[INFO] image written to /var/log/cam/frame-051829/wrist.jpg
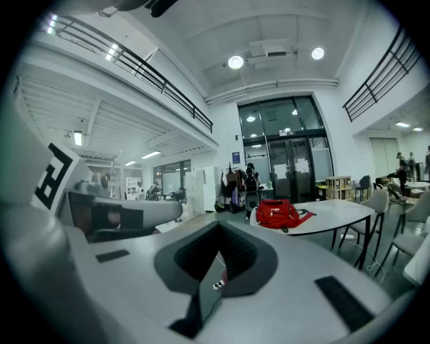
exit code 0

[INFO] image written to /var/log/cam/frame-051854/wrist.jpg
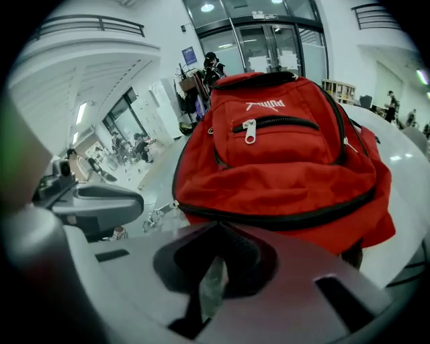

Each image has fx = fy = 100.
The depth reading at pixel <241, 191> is 0.10 meters.
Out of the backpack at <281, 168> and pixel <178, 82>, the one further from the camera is pixel <178, 82>.
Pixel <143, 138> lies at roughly 2.73 meters from the camera.
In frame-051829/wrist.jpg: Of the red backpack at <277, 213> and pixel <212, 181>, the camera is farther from pixel <212, 181>.
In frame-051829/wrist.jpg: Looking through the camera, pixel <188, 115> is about 2.41 meters away.
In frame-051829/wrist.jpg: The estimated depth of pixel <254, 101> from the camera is 3.78 meters.
